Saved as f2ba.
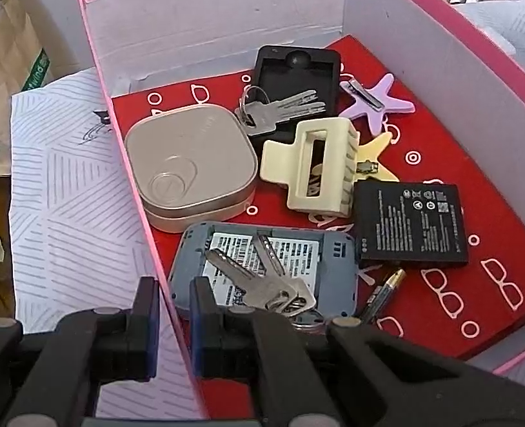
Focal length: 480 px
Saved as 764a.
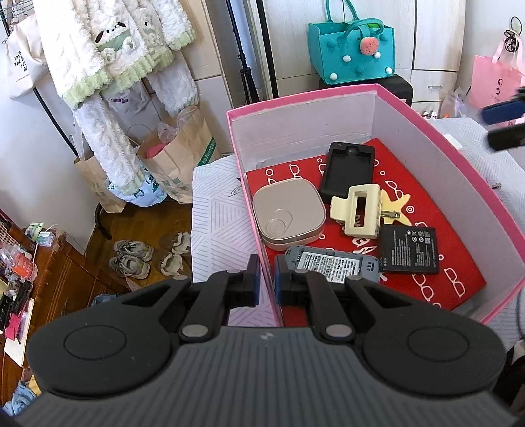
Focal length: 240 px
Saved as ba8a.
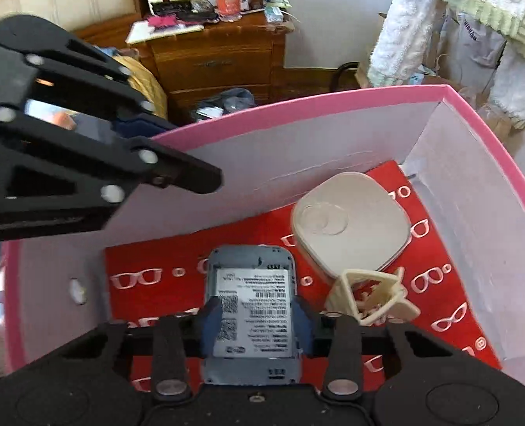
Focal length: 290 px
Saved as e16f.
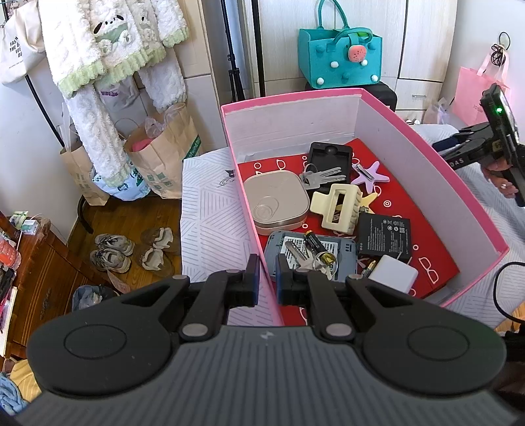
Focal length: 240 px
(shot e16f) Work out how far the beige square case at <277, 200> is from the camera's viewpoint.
278 millimetres
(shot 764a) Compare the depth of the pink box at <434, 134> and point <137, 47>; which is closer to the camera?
The pink box at <434, 134>
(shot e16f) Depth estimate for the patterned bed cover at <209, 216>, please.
308 millimetres
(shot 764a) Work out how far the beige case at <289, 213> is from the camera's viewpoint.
257 millimetres
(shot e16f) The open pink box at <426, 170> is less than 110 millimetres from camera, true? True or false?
False
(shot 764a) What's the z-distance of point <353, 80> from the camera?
767 millimetres
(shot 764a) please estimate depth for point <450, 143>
186 millimetres
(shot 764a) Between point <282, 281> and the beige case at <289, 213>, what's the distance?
153 millimetres
